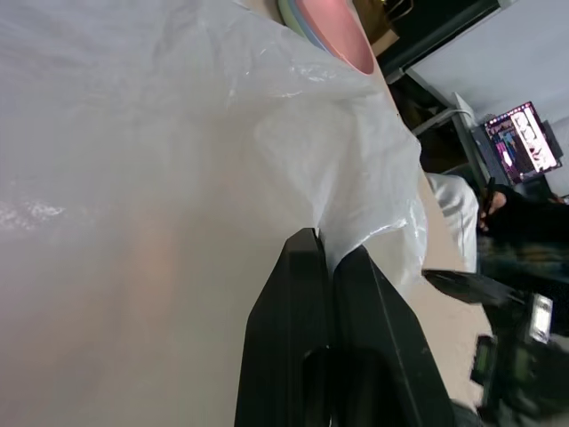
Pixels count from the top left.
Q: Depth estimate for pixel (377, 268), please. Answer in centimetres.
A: 7.2 cm
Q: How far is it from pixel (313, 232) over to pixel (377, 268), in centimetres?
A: 1.8 cm
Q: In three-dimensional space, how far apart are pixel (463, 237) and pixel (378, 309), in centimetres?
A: 93.8 cm
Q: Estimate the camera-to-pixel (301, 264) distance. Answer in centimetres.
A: 7.2 cm
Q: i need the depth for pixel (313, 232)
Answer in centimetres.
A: 8.3 cm
